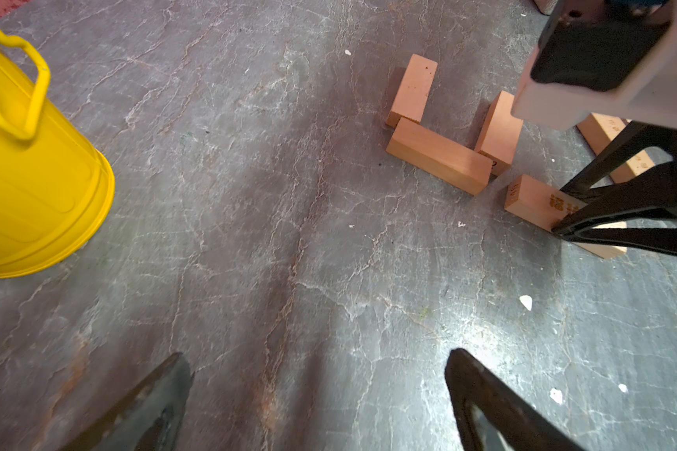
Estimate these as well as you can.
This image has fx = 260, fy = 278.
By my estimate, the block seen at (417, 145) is 20.1 cm from the camera.
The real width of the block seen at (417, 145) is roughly 2.8 cm.
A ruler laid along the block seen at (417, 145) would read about 7.6 cm.
